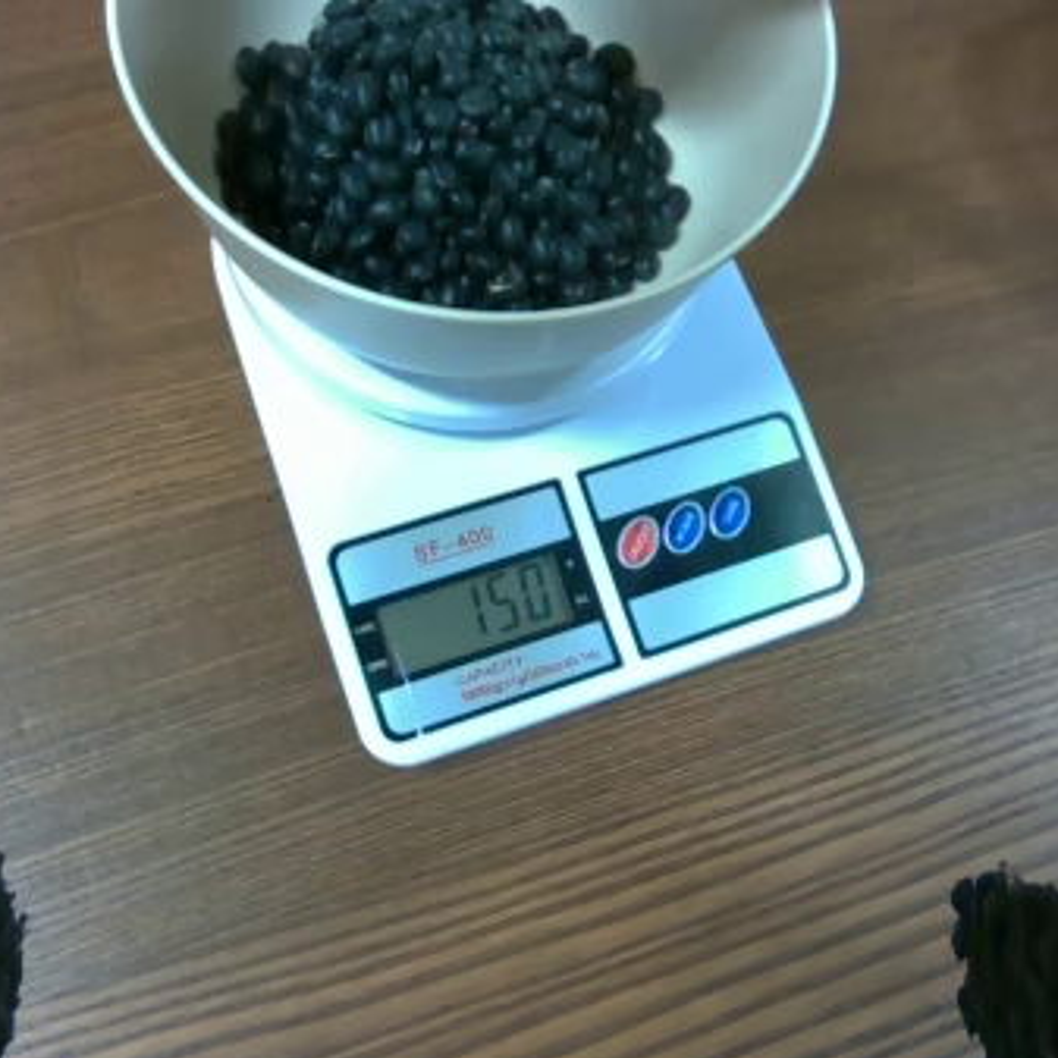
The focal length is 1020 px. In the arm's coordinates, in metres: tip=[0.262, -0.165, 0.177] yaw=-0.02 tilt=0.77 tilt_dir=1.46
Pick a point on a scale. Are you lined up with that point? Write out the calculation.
Scale: at (569, 535)
Spot straight below the gripper: (446, 905)
Gap right in the image ≈ 0.032 m
Gap up in the image ≈ 0.099 m
Image right, in the arm's axes = (cos(yaw), sin(yaw)) = (cos(-0.02), sin(-0.02)) = (1.000, -0.020)
Image up, in the arm's axes = (-sin(yaw), cos(yaw)) = (0.020, 1.000)
Move = gap right × image right + gap up × image up = 0.032 × (1.000, -0.020) + 0.099 × (0.020, 1.000) = (0.034, 0.098) m
Target = tip + move = (0.262, -0.165) + (0.034, 0.098) = (0.296, -0.067) m
Length of the move = √(0.034² + 0.098²) = 0.104 m
Lined up (within 0.02 m)? 0.104 ≥ 0.02, so no
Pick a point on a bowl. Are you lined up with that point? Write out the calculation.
Bowl: at (739, 58)
Spot straight below the gripper: (446, 905)
Gap right in the image ≈ 0.073 m
Gap up in the image ≈ 0.219 m
Image right, in the arm's axes = (cos(yaw), sin(yaw)) = (cos(-0.02), sin(-0.02)) = (1.000, -0.020)
Image up, in the arm's axes = (-sin(yaw), cos(yaw)) = (0.020, 1.000)
Move = gap right × image right + gap up × image up = 0.073 × (1.000, -0.020) + 0.219 × (0.020, 1.000) = (0.077, 0.218) m
Target = tip + move = (0.262, -0.165) + (0.077, 0.218) = (0.339, 0.053) m
Length of the move = √(0.077² + 0.218²) = 0.231 m
Lined up (within 0.02 m)? 0.231 ≥ 0.02, so no
